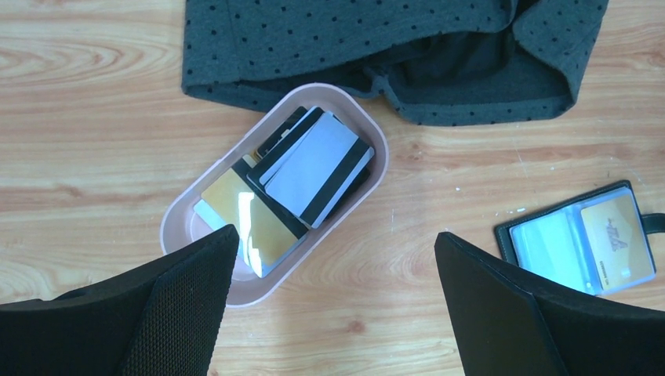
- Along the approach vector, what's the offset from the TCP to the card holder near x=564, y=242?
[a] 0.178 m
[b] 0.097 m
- b
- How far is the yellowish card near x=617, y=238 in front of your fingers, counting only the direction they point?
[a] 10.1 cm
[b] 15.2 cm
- a
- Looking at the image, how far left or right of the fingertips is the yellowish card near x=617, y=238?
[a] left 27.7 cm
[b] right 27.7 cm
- b
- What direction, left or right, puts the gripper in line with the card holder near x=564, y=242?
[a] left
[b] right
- b
